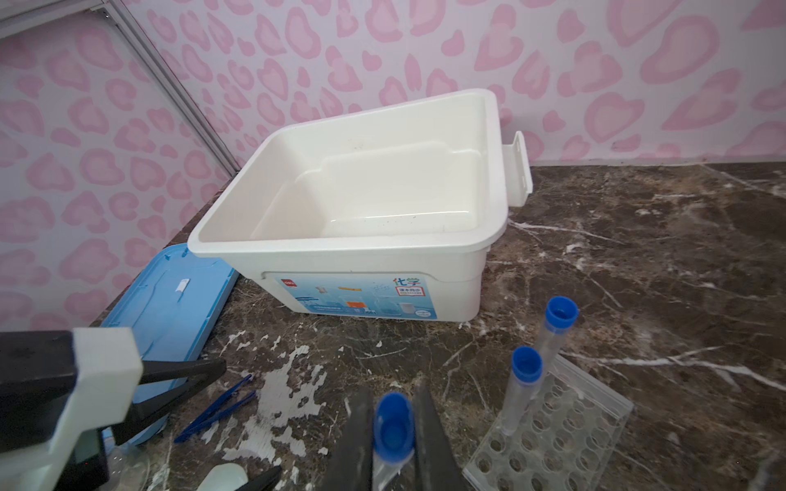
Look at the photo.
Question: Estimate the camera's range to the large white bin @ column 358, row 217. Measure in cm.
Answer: approx. 50.0 cm

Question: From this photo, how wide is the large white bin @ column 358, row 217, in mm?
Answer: approx. 305 mm

